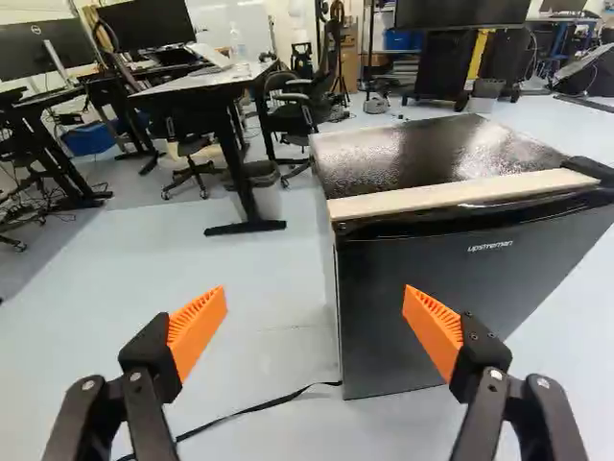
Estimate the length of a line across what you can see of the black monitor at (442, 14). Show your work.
True span ≈ 155.3 cm
Edge pixels: (395, 14), (526, 14)
Span in the image = 526 - 395 = 131 px
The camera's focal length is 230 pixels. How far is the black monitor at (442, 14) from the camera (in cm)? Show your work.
Distance from the camera = focal length * true span / span in the image = 230 * 155.3 / 131 = 272.7 cm
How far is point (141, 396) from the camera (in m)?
0.093
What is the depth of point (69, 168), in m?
1.974
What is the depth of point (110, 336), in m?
1.092
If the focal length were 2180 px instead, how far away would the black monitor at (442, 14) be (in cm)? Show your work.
Distance from the camera = focal length * true span / span in the image = 2180 * 155.3 / 131 = 2584.4 cm
